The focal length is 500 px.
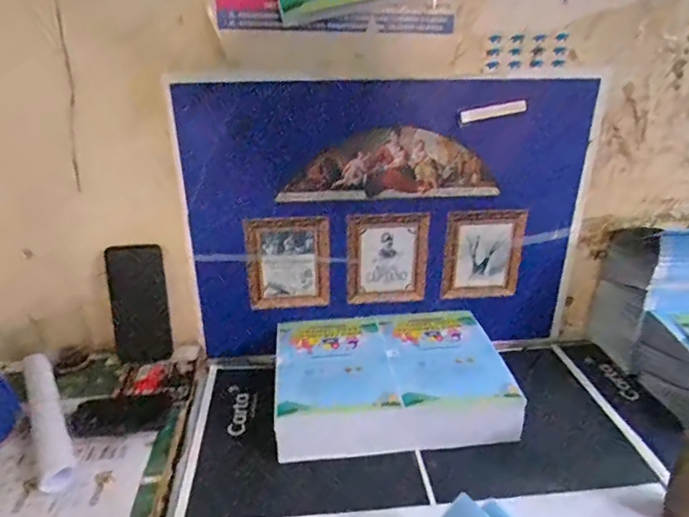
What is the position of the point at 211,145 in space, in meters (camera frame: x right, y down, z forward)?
(-0.181, -0.155, 0.683)

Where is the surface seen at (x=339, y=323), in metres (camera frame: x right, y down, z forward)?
(-0.007, 0.103, 0.791)

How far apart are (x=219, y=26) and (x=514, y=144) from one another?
43.4cm

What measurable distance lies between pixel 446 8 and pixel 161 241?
1.647 ft

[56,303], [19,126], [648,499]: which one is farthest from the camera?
[56,303]

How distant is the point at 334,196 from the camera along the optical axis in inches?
28.46

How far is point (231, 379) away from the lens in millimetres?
766

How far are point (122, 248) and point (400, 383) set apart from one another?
44.0 centimetres

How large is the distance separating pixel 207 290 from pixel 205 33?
36.2cm

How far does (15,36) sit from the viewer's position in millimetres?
613

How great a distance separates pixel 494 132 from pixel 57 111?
23.35 inches

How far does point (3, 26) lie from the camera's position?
0.607m

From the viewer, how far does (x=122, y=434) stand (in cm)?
60.8

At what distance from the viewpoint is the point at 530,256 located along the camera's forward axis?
2.663 ft

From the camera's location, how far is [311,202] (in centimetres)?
72.4

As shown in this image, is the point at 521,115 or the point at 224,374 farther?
the point at 224,374

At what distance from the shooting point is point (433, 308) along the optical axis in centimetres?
81.3

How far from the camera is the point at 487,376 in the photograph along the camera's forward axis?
2.202 feet

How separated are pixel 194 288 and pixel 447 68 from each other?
49.1cm

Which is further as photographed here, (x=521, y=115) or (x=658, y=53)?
(x=521, y=115)

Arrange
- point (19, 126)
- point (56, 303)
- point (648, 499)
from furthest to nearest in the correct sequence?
point (56, 303) → point (19, 126) → point (648, 499)

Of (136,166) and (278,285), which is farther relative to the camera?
(278,285)

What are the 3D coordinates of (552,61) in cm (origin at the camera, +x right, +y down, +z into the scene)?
(28.5, -27.0, 68.7)
